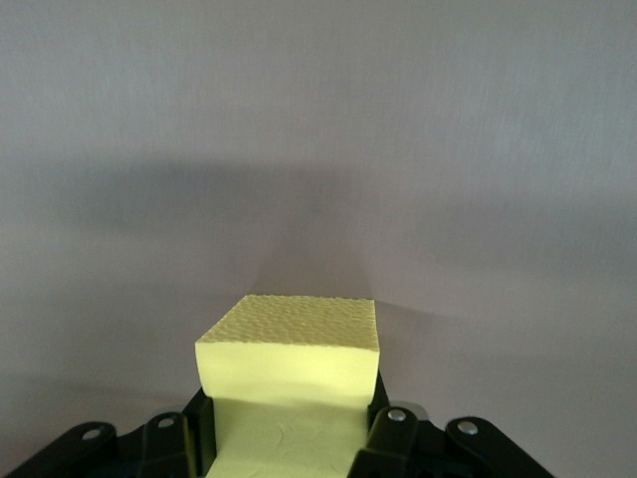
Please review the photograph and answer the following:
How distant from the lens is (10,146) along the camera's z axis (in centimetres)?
17.8

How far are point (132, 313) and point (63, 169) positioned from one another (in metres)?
0.07

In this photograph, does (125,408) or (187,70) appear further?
(125,408)

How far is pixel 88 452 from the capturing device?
9.7 cm

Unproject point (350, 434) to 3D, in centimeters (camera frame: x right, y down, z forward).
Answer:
(1.0, 6.2, 12.3)

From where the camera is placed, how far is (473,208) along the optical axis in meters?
0.16

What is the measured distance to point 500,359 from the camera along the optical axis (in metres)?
0.18

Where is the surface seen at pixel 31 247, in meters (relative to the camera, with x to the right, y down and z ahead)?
(-0.143, 0.003, 0.188)

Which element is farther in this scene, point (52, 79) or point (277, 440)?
point (52, 79)

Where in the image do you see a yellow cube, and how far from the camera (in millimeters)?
(290,328), 135 millimeters

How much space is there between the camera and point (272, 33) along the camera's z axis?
15.5 cm

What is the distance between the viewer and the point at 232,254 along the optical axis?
176mm

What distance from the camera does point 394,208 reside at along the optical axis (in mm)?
166

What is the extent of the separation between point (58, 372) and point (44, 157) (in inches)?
4.39

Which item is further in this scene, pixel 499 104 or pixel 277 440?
pixel 499 104

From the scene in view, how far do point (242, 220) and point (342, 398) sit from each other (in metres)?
0.09

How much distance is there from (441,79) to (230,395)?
0.465ft

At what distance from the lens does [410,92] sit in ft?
0.51
